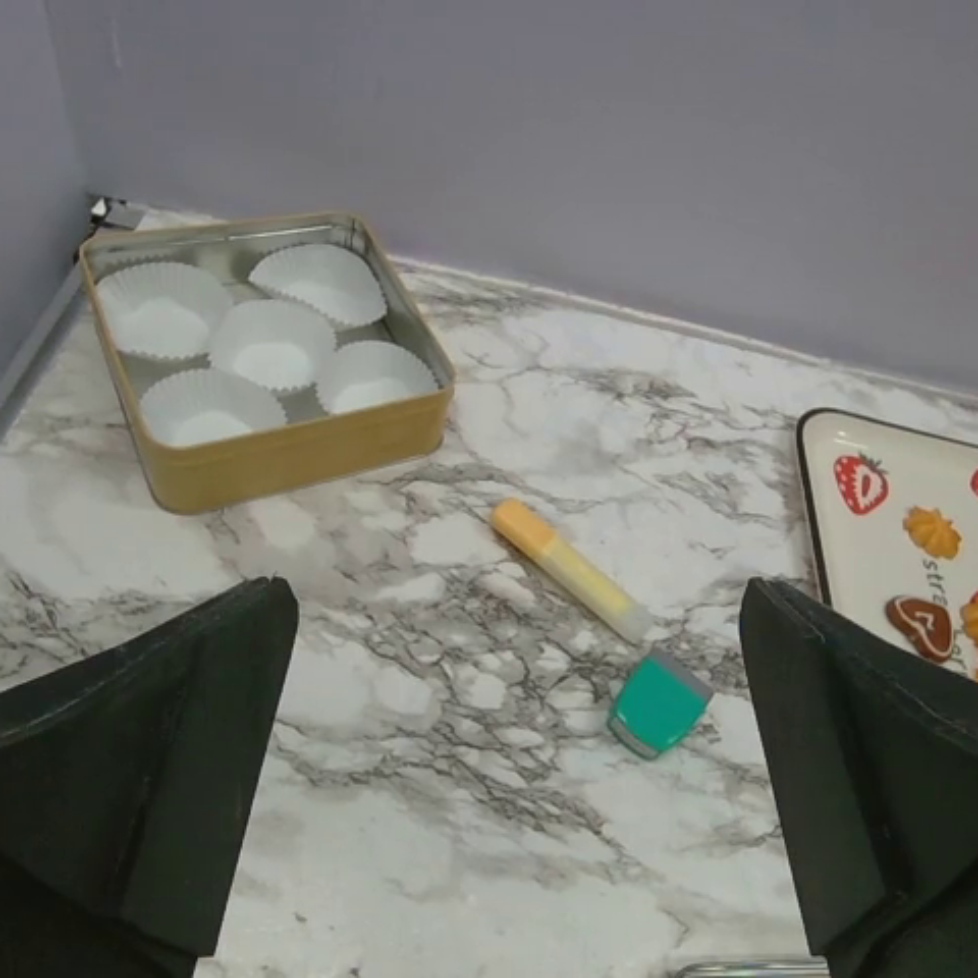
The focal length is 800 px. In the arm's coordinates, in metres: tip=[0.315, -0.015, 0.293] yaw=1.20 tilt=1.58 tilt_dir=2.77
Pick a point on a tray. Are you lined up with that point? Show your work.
Tray: pixel (221, 473)
Where the gripper would land if lowered vertically: (371, 929)
Offset right in the image ≈ -0.116 m
Offset up in the image ≈ 0.211 m
Image right, in the arm's axes = (cos(yaw), sin(yaw)) = (cos(1.20), sin(1.20)) = (0.362, 0.932)
Image up, in the arm's axes = (-sin(yaw), cos(yaw)) = (-0.932, 0.362)
Move = offset right * image right + offset up * image up = -0.116 * (0.362, 0.932) + 0.211 * (-0.932, 0.362) = (-0.239, -0.032) m
Target = tip + move = (0.315, -0.015) + (-0.239, -0.032) = (0.076, -0.047) m
Length of the move = sqrt((-0.239)^2 + (-0.032)^2) = 0.241 m
Lined up (within 0.02 m)? 0.241 >= 0.02, so no
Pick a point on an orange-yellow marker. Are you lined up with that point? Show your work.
Orange-yellow marker: pixel (514, 518)
Where the gripper would land if lowered vertically: (371, 929)
Offset right in the image ≈ 0.052 m
Offset up in the image ≈ 0.225 m
Image right, in the arm's axes = (cos(yaw), sin(yaw)) = (cos(1.20), sin(1.20)) = (0.362, 0.932)
Image up, in the arm's axes = (-sin(yaw), cos(yaw)) = (-0.932, 0.362)
Move = offset right * image right + offset up * image up = 0.052 * (0.362, 0.932) + 0.225 * (-0.932, 0.362) = (-0.191, 0.130) m
Target = tip + move = (0.315, -0.015) + (-0.191, 0.130) = (0.124, 0.115) m
Length of the move = sqrt((-0.191)^2 + 0.130^2) = 0.231 m
Lined up (within 0.02 m)? 0.231 >= 0.02, so no
